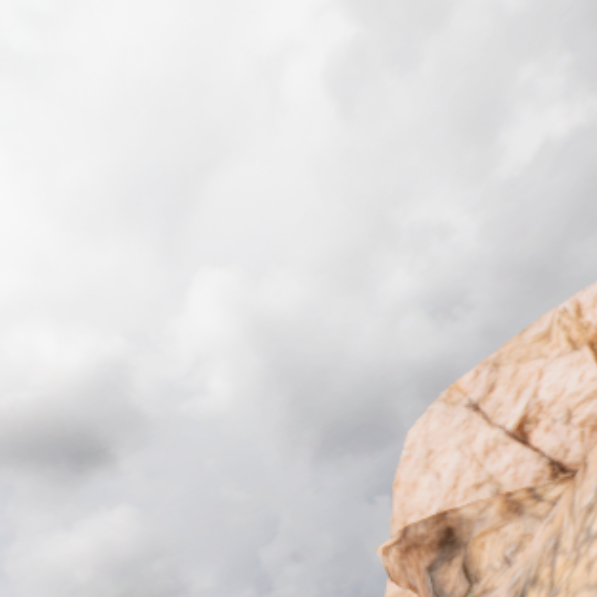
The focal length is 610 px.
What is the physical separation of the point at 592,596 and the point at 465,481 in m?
25.6

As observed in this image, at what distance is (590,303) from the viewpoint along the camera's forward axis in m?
32.7

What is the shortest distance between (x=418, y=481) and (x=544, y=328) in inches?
482

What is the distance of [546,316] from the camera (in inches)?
1506

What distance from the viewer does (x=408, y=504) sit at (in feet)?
127

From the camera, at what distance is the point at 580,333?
111 ft

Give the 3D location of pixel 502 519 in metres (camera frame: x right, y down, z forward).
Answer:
(9.94, 10.87, 28.85)

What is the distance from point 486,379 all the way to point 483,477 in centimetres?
738

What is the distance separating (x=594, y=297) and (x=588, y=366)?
378 cm

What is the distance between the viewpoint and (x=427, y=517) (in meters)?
36.3

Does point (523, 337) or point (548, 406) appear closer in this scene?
point (548, 406)

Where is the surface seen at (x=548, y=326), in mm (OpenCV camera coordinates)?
(14799, 2022, 37626)

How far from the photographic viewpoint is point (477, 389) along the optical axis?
40.8 meters

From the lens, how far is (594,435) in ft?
102

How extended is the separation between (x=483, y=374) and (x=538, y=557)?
89.7ft

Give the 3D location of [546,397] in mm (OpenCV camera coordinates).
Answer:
(14103, 5896, 35281)

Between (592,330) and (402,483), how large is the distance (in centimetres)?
1531

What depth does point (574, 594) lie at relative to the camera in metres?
12.3

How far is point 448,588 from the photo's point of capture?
3010cm
